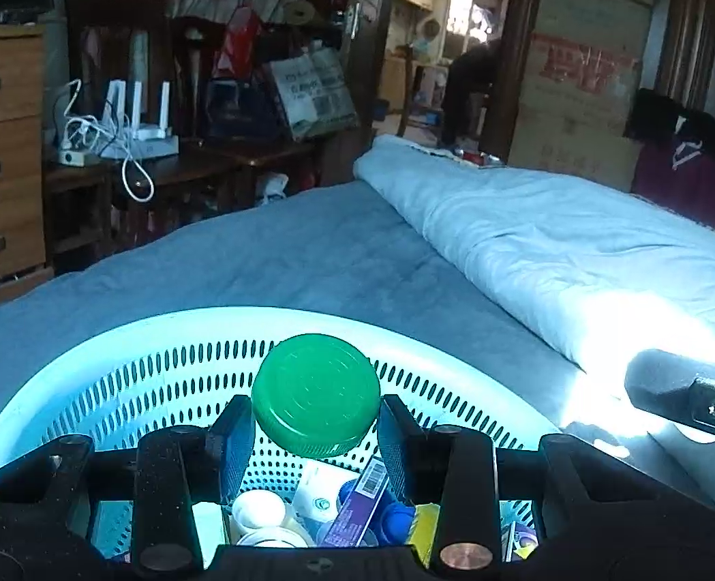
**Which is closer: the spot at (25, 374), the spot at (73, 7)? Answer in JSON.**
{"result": "spot at (25, 374)"}

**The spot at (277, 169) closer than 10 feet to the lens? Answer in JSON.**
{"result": true}

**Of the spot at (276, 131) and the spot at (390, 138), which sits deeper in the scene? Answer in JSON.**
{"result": "spot at (276, 131)"}

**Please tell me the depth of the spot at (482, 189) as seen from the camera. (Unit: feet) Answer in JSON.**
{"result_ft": 3.2}

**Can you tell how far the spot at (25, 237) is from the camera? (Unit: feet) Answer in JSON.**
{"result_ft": 3.5}

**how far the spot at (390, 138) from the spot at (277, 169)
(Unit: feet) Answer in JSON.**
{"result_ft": 2.2}

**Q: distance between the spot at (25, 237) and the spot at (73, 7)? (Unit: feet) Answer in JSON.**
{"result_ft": 2.5}

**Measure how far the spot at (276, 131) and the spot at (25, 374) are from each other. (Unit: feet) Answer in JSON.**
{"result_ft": 5.5}

